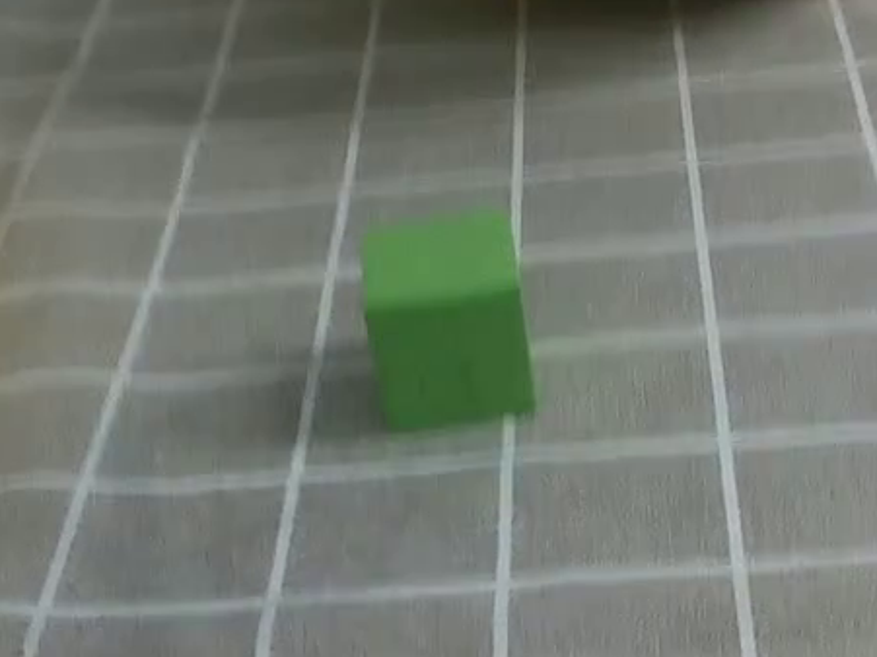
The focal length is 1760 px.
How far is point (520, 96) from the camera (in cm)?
51.3
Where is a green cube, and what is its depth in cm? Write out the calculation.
Position in the image: (448, 331)
Opposite edges: (431, 219), (458, 423)
Size in the image = √((458 - 431)² + (423 - 219)²) = 206 px
Actual size ≈ 4.7 cm
Depth = focal length × actual size / size in the image = 1760 × 4.7 / 206 = 40.2 cm
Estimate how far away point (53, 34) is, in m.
0.58
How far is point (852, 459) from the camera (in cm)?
37.1
